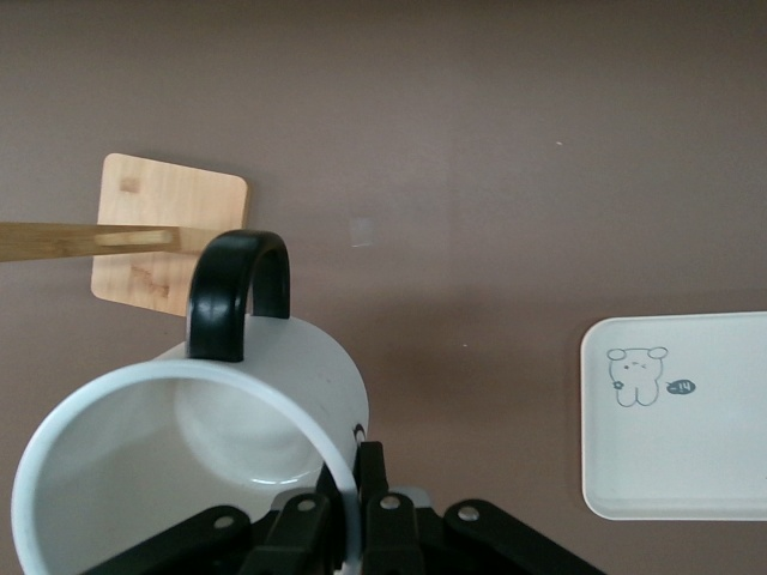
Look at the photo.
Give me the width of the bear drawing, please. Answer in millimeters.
around 49 mm

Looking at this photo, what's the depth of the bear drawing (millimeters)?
around 477 mm

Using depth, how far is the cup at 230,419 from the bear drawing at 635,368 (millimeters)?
around 427 mm

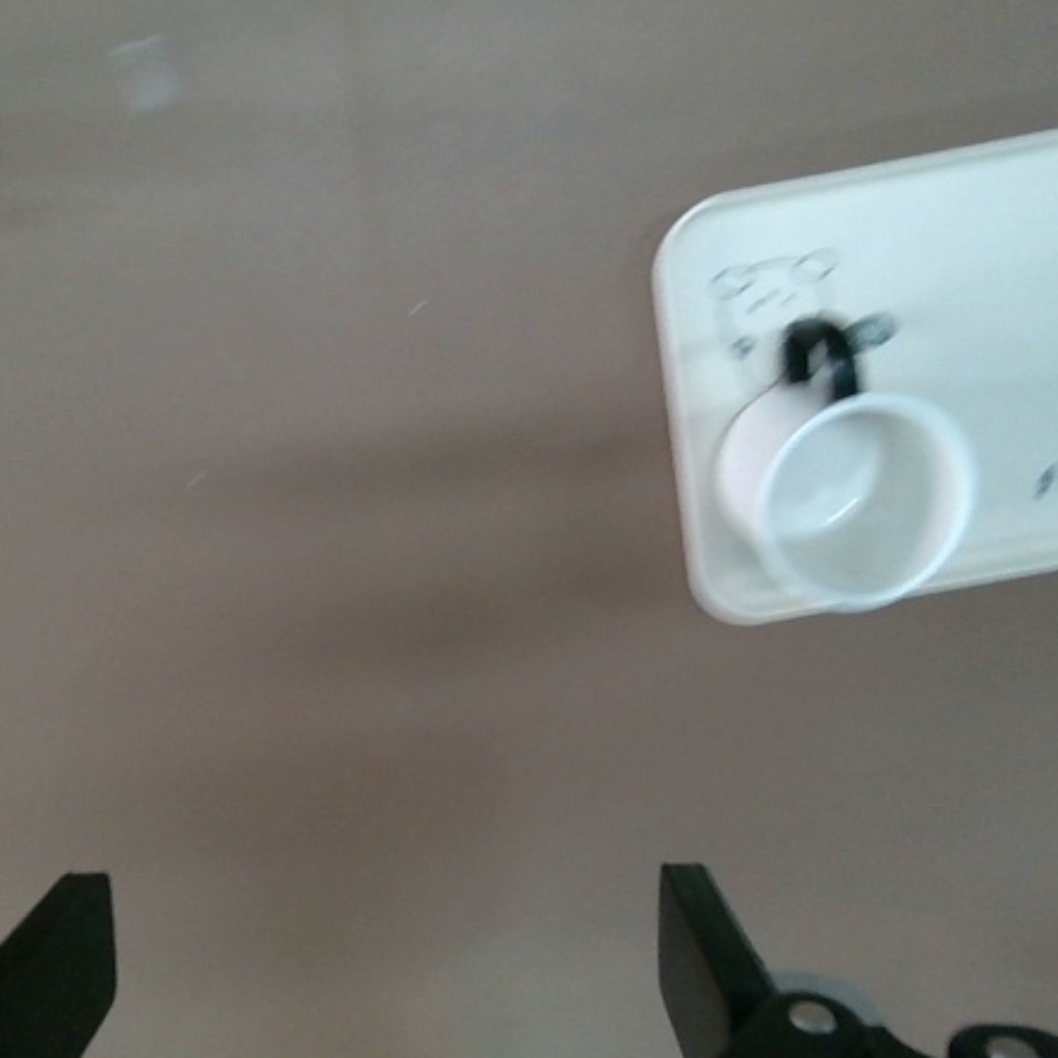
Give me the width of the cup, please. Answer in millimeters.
around 118 mm

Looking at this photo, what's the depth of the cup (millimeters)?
around 488 mm

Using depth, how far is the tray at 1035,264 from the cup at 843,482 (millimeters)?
around 138 mm

